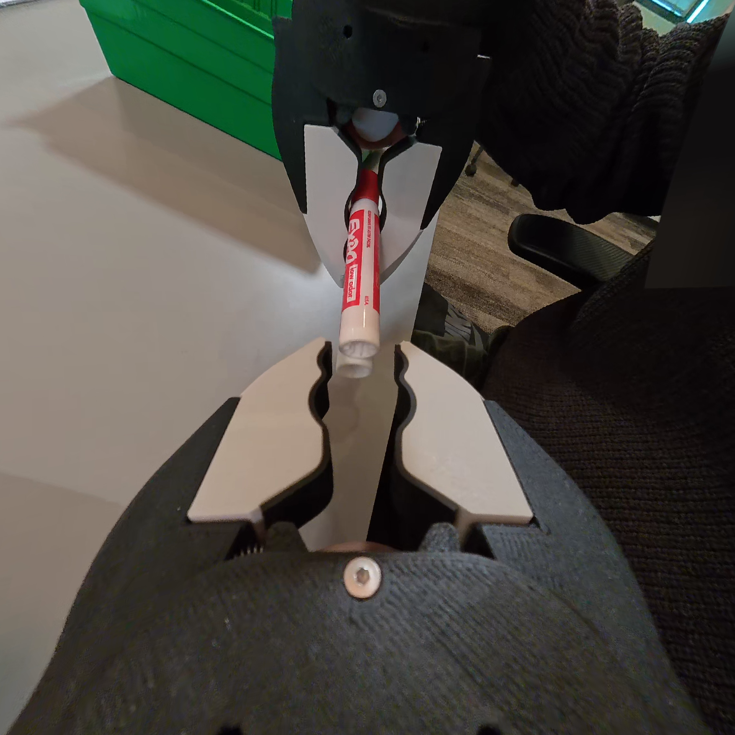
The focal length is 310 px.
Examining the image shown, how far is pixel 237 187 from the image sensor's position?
307mm

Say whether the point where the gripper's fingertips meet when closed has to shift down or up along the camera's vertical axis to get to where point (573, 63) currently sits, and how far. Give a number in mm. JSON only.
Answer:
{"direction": "up", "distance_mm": 198}

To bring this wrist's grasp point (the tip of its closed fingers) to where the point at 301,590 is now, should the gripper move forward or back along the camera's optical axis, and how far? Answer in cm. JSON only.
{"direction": "back", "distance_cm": 9.6}

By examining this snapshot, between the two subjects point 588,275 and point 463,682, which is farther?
point 588,275

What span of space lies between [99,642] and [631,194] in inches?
16.38

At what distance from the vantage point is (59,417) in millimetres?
174

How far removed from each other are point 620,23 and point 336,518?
0.380 meters

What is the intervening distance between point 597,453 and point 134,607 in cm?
22.5

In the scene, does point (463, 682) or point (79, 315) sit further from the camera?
point (79, 315)

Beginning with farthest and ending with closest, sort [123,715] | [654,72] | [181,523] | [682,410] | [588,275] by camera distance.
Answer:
[588,275] > [654,72] > [682,410] > [181,523] > [123,715]

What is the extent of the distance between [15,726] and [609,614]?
84mm

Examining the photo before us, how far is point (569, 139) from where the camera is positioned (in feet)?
0.815

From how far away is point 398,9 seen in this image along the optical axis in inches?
4.48

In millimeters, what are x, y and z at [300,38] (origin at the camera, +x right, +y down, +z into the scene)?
(-26, -128, 120)

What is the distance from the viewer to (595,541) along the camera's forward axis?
0.193ft

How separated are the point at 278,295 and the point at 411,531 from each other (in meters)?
0.208

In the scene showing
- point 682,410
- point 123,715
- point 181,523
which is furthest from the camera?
point 682,410

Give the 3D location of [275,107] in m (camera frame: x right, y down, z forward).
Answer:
(-0.041, -0.116, 0.137)

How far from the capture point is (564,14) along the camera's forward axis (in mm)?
190

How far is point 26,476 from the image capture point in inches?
6.23

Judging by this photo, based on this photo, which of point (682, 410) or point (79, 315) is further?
point (79, 315)

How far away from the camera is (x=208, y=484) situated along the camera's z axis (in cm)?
6.9

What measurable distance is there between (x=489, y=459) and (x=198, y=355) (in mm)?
206

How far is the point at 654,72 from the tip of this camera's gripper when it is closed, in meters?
0.307

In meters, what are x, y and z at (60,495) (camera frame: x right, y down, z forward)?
(-0.158, 0.066, 0.159)

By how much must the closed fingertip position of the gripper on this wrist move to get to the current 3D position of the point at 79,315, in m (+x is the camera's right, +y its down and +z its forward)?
(-0.189, -0.026, 0.060)

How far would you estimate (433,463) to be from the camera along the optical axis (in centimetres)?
7.5
